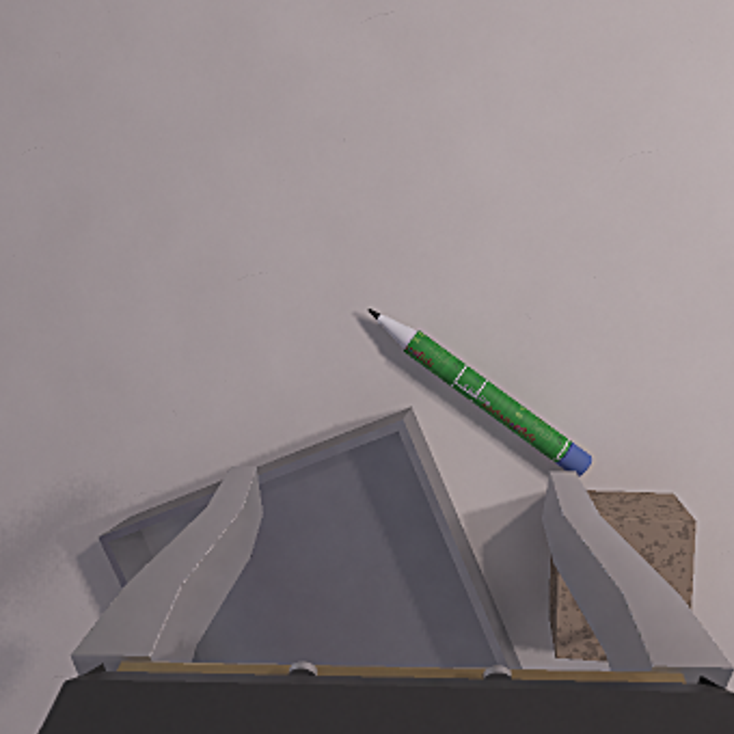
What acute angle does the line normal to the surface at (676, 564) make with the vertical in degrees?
0
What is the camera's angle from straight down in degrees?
14
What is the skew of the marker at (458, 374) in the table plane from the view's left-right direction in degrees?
35
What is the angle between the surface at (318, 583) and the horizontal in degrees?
0
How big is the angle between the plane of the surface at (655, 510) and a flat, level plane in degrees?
89
